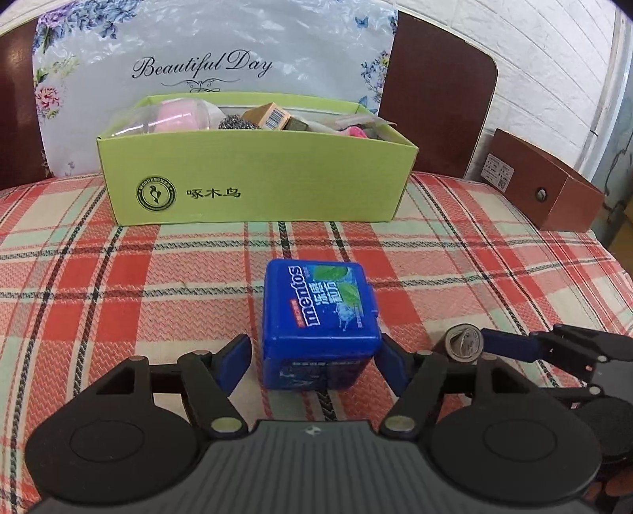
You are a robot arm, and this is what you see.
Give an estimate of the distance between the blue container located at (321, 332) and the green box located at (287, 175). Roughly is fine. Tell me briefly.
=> Just about 158 mm.
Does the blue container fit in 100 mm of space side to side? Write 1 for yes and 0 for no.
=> 1
